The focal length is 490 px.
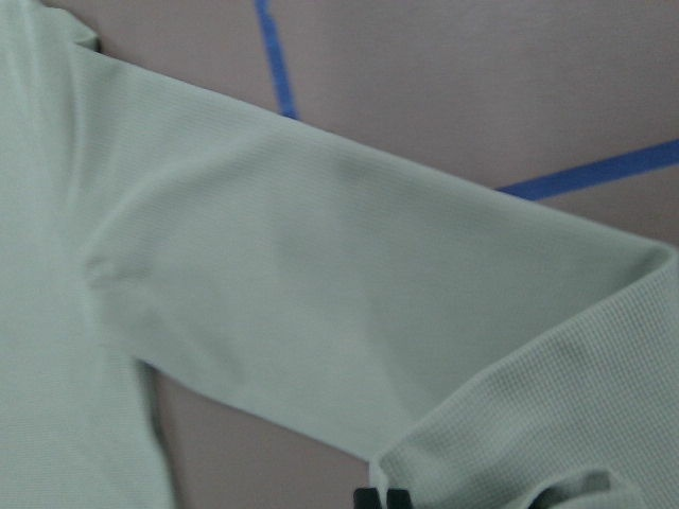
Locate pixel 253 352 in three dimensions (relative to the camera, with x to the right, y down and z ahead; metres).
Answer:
(-0.050, 0.057, 0.282)

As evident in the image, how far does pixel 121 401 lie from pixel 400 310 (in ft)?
0.644

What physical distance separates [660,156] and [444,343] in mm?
125

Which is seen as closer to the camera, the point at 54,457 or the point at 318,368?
the point at 318,368

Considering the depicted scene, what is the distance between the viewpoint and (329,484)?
0.266m

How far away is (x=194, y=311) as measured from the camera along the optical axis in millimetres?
296

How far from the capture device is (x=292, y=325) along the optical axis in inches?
10.73

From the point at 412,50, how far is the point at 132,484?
1.013ft

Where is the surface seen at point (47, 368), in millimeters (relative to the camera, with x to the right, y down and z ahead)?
(-202, 80, 337)

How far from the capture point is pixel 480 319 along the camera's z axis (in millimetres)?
235

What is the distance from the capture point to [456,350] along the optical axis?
240 millimetres

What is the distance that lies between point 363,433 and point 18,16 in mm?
370

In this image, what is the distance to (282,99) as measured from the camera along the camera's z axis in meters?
0.273

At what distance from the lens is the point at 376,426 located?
0.256 m

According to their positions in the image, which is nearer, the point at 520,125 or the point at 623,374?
the point at 623,374

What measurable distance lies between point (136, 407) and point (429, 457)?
21.2cm

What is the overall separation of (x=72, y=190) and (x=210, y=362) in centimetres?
14.9

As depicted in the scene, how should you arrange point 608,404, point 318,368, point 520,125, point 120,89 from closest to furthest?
point 608,404 → point 520,125 → point 318,368 → point 120,89

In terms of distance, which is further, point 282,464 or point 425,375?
point 282,464

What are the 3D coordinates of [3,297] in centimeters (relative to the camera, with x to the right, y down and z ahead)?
(-24.3, 3.2, 35.3)

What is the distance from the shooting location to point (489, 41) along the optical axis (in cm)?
23.2

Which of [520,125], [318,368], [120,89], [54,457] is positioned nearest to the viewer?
[520,125]

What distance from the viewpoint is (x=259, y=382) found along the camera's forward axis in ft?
0.922
